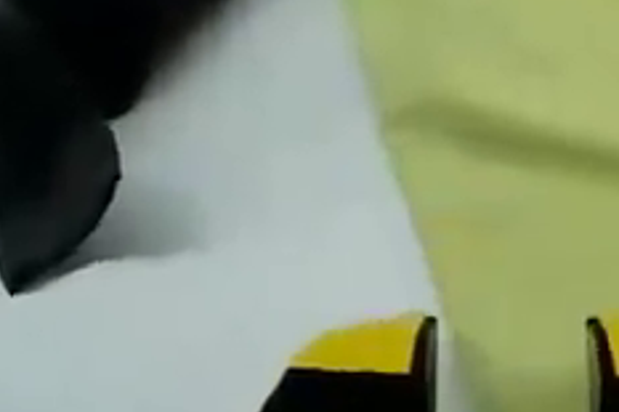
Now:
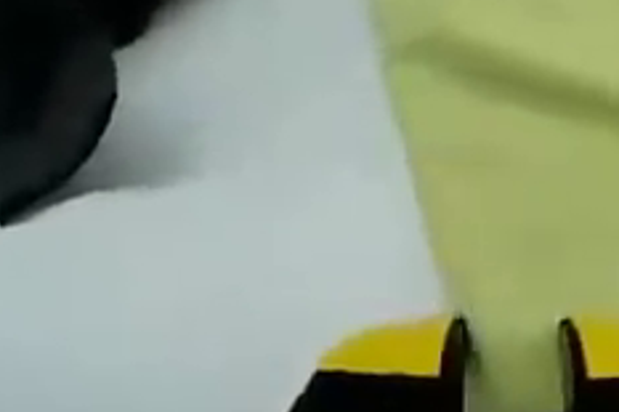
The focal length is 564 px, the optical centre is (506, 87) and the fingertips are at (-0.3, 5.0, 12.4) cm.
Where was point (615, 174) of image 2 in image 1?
[606, 223]
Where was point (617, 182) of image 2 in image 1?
[609, 231]
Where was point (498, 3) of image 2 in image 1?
[483, 64]
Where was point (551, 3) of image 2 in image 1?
[534, 58]
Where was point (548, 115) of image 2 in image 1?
[538, 171]
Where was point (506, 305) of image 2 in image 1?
[514, 352]
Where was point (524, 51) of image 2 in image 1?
[512, 111]
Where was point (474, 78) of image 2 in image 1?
[466, 138]
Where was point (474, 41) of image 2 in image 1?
[465, 102]
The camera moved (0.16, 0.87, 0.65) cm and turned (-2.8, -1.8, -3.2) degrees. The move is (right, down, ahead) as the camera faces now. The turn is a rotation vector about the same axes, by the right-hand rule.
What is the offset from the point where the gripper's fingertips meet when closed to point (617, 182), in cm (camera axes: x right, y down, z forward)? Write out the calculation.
Same point in image 1: (609, 231)
Lens distortion: too large to triangulate
Estimated depth ≈ 14.1 cm
Right of the camera = (x − centre x) × depth / focal length = (617 − 506) × 14.1 / 564 = 2.8 cm
Down from the camera = (y − centre y) × depth / focal length = (182 − 87) × 14.1 / 564 = 2.4 cm
From the fingertips = (right, down, depth) − fingertips = (2.8, 2.4, 14.1) − (-0.3, 5.0, 12.4) = (3.1, -2.6, 1.7) cm
Is that point where the fingertips would close? no
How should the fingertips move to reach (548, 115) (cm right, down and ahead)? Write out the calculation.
Same point in image 1: (538, 171)
Lens distortion: small
Corrected for the turn = (538, 171) rotated by (2.8, 1.8, 3.2) degrees = (552, 145)
Disparity in y = 145 − 115 = 30 px
Pixels from centre = 145 − 87 = 58 px
Depth = (focal length × move down − pixels from centre × move ahead) / disparity = (564 × 0.87 − 58 × 0.65) / 30 = (490.68 − 37.7) / 30 = 452.98 / 30 = 15.1 cm
Right of the camera = (x − centre x) × depth / focal length = (548 − 506) × 15.1 / 564 = 1.1 cm
Down from the camera = (y − centre y) × depth / focal length = (115 − 87) × 15.1 / 564 = 0.7 cm
From the fingertips = (right, down, depth) − fingertips = (1.1, 0.7, 15.1) − (-0.3, 5.0, 12.4) = (1.4, -4.3, 2.7) cm
Is that point where the fingertips would close? no
